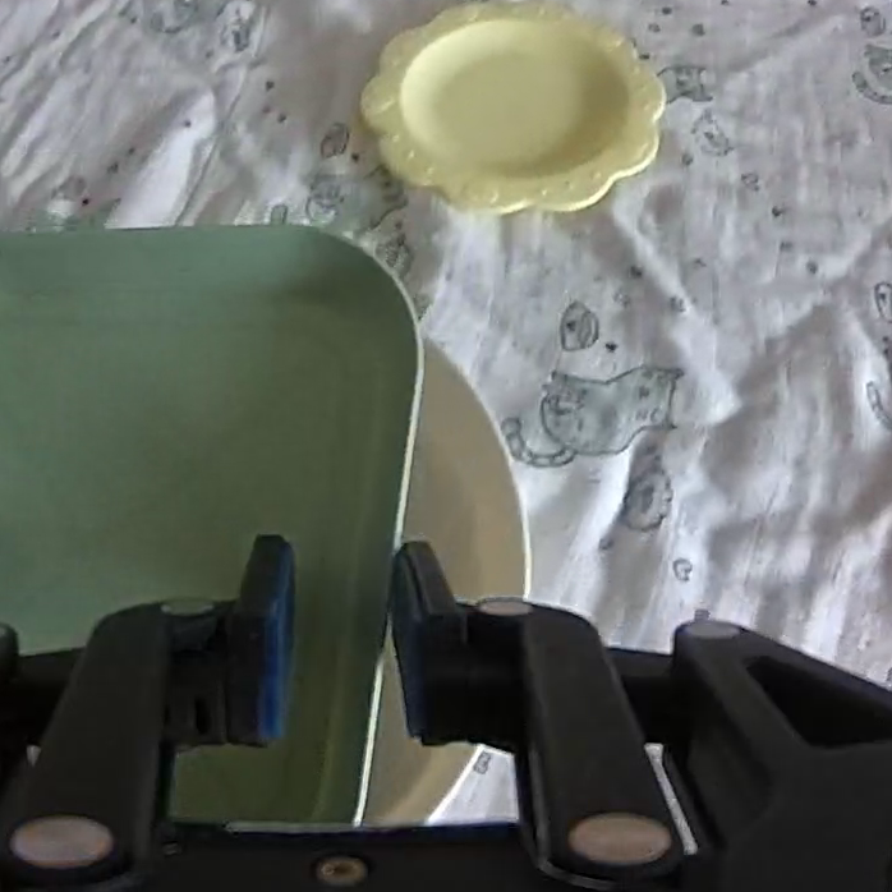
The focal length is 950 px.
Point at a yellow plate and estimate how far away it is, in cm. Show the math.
Pixel: (514, 105)
Edges: (361, 108), (663, 108)
Size in pixels = 663 - 361 = 302 px
Real size ≈ 10.1 cm
Distance = focal length · real size / size in pixels = 950 · 10.1 / 302 = 31.8 cm
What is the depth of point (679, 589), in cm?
21.5
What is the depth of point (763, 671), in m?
0.080
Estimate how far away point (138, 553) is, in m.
0.171
